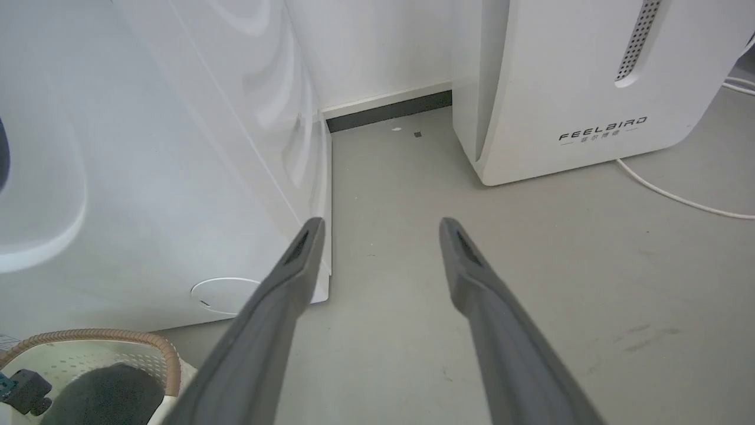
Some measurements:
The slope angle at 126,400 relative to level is 49°.
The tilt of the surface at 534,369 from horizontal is 20°.
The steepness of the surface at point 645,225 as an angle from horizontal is 0°.
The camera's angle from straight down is 43°.
